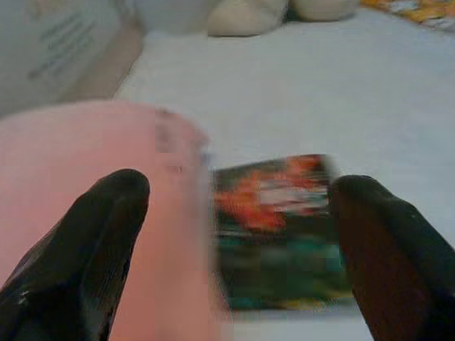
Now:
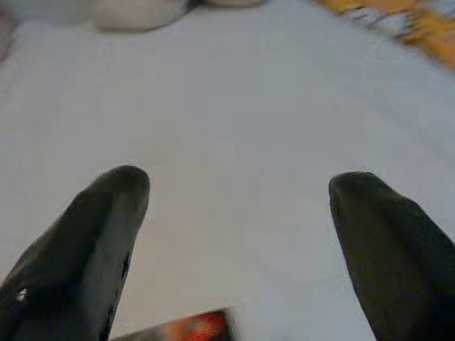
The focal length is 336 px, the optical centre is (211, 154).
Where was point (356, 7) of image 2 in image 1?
[436, 17]
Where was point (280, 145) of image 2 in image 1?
[367, 99]
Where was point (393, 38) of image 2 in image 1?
out of view
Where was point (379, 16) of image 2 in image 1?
out of view
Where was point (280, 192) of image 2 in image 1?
[368, 122]
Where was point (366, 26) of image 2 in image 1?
[443, 30]
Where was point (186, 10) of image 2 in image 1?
[282, 22]
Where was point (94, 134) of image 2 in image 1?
[224, 92]
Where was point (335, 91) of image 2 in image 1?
[412, 71]
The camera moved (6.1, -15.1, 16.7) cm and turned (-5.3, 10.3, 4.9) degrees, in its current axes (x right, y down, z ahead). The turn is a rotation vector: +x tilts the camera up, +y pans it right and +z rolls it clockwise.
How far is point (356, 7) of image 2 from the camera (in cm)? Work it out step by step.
Match in image 1: (436, 17)
Lens distortion: small
With the camera's turn undone = (436, 17) rotated by (5.3, -10.3, -4.9) degrees = (352, -21)
Parallax in y = -21 - 7 = -28 px
Pixels from centre = -21 - 154 = -175 px
Depth = (focal length × move down - pixels from centre × move ahead) / parallax = (336 × (-15.1) - (-175) × 16.7) / (-28) = (-5073.6 - (-2922.5)) / (-28) = -2151.1 / (-28) = 76.8 cm
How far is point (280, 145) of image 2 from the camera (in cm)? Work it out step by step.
Match in image 1: (367, 99)
Lens distortion: small
With the camera's turn undone = (367, 99) rotated by (5.3, -10.3, -4.9) degrees = (295, 61)
Parallax in y = 61 - 145 = -84 px
Pixels from centre = 61 - 154 = -93 px
Depth = (focal length × move down - pixels from centre × move ahead) / parallax = (336 × (-15.1) - (-93) × 16.7) / (-84) = (-5073.6 - (-1553.1)) / (-84) = -3520.5 / (-84) = 41.9 cm
